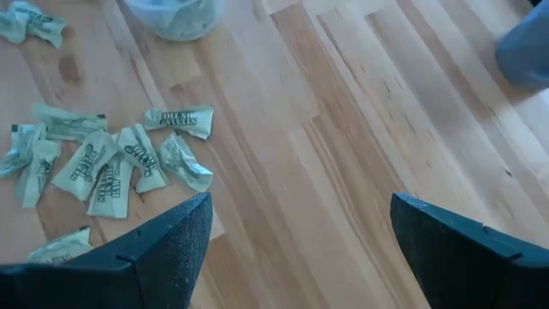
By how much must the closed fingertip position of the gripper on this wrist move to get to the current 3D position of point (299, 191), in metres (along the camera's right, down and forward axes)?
(0.008, 0.014, 0.142)

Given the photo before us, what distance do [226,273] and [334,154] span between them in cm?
14.1

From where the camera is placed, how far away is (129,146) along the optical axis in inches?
9.24

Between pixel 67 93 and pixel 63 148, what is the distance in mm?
53

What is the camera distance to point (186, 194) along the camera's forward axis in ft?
0.796

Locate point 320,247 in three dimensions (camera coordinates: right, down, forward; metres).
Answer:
(0.036, 0.080, 0.242)

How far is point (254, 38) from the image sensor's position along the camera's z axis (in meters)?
0.280

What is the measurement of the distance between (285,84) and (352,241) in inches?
6.25

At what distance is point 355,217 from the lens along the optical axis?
0.821 feet

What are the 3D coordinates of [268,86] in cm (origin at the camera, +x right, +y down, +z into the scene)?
(-1.1, -6.7, 27.0)

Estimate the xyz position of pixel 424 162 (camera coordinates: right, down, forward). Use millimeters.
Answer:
(139, 7, 266)

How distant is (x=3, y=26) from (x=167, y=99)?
162 millimetres

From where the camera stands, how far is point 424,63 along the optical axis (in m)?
0.289

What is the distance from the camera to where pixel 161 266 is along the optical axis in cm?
6.9

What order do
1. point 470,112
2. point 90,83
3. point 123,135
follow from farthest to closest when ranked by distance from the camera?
point 470,112, point 90,83, point 123,135

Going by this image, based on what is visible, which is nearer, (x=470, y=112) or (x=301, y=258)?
(x=301, y=258)

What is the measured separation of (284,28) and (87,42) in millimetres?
193

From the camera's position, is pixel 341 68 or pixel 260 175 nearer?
pixel 260 175

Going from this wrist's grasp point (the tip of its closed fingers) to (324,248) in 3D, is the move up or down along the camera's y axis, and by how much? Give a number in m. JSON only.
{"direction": "down", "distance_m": 0.062}

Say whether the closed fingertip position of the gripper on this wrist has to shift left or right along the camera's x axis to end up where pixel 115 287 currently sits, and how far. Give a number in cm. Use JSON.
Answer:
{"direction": "left", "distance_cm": 4.2}

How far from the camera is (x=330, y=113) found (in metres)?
0.269

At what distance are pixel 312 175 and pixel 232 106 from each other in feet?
0.323

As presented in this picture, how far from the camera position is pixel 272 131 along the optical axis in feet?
0.856

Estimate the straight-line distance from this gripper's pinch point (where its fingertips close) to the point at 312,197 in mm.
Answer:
144

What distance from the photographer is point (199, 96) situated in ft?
0.862

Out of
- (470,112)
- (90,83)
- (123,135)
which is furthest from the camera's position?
(470,112)
